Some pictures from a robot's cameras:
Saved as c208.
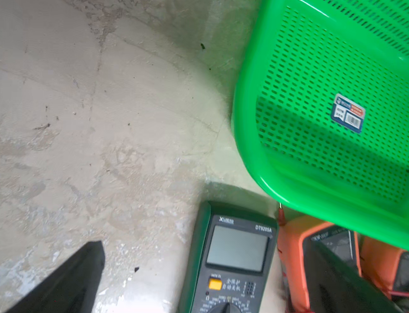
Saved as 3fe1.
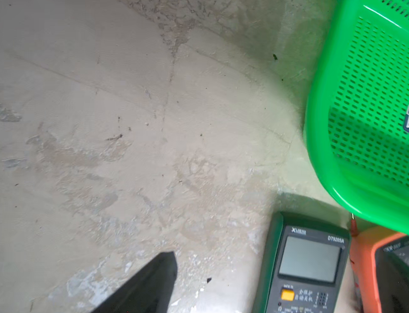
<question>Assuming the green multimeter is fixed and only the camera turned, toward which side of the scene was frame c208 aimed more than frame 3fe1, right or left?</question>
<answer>Right.</answer>
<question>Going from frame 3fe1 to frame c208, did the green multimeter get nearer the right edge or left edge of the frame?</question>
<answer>Left edge.</answer>
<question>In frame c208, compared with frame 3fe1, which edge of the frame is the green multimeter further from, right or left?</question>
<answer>Right.</answer>
